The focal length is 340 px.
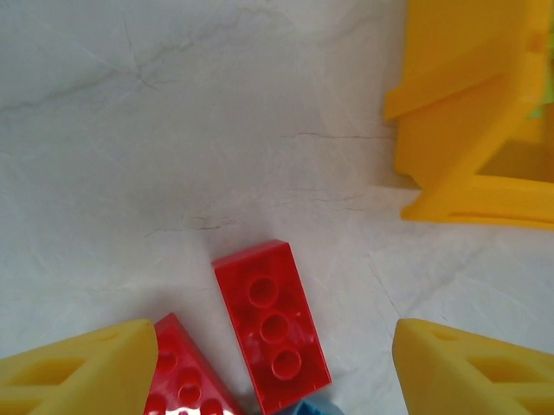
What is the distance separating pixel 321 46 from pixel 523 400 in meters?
0.157

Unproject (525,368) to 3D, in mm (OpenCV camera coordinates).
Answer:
(49, 31, 65)

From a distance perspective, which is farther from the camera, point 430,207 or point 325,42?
point 325,42

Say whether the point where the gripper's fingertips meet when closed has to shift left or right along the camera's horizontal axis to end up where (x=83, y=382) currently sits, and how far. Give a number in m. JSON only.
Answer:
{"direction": "left", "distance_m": 0.034}

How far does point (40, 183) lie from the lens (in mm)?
133

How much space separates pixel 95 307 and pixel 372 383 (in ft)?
0.454

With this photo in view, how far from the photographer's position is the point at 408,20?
0.571ft

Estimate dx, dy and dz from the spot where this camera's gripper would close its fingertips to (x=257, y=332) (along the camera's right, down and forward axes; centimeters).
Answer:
(-0.7, 1.4, 4.3)

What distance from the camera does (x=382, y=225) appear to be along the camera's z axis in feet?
0.573

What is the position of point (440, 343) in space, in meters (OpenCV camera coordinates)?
(0.036, 0.029, 0.073)

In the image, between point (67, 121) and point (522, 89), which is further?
point (67, 121)

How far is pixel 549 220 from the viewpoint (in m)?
0.162

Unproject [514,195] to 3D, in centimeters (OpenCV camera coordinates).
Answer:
(10.3, -0.5, 14.3)

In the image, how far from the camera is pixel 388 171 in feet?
0.575

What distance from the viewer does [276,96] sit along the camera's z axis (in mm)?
159

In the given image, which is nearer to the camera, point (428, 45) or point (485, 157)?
point (485, 157)

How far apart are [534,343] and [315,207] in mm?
165

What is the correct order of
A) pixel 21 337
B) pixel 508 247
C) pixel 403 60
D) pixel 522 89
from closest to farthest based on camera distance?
pixel 522 89 < pixel 21 337 < pixel 403 60 < pixel 508 247

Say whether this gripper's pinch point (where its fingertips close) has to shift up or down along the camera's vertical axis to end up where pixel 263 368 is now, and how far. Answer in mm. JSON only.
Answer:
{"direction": "down", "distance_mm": 30}

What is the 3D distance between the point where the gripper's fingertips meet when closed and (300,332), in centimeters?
5.2

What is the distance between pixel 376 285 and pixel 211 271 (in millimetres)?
85

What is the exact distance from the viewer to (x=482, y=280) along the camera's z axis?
0.193 metres

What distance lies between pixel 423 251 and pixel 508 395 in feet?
0.435

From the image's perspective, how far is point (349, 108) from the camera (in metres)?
0.169

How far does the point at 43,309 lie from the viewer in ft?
0.439

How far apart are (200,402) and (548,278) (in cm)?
21.4

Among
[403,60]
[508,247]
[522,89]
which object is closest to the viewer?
[522,89]
